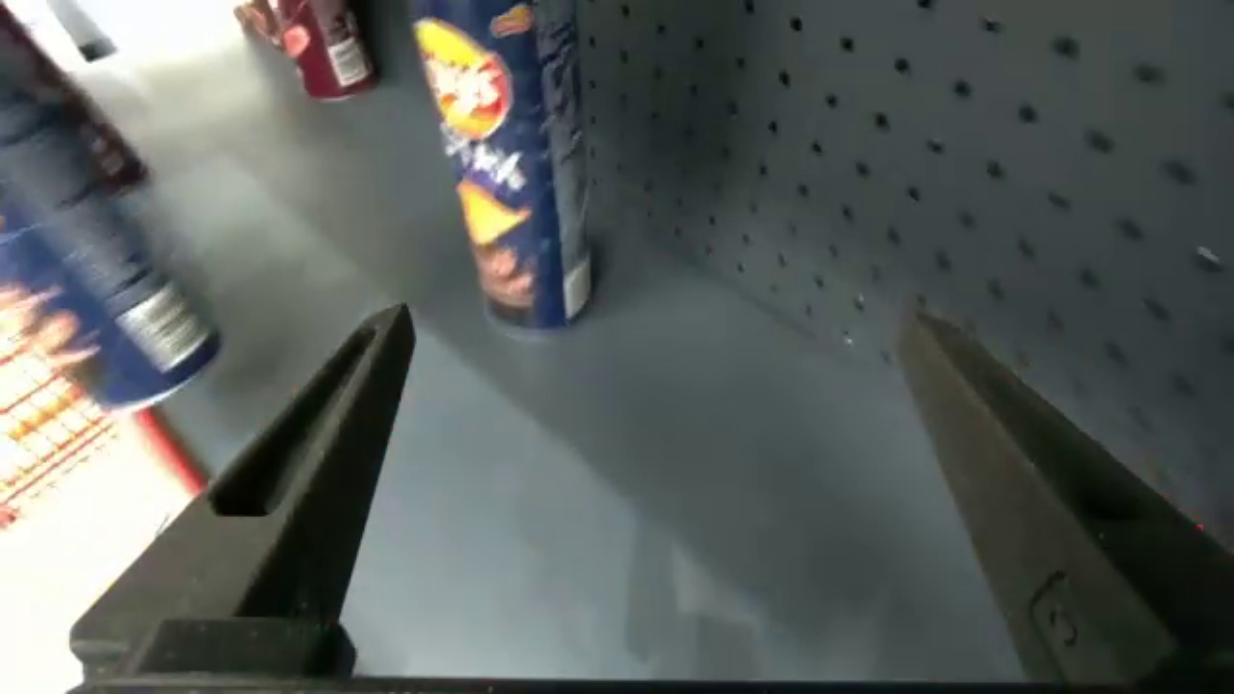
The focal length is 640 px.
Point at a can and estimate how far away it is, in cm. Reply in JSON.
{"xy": [322, 45], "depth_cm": 53.5}
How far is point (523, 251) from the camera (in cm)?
33.7
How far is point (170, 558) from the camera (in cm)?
7.0
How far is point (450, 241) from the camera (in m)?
0.452
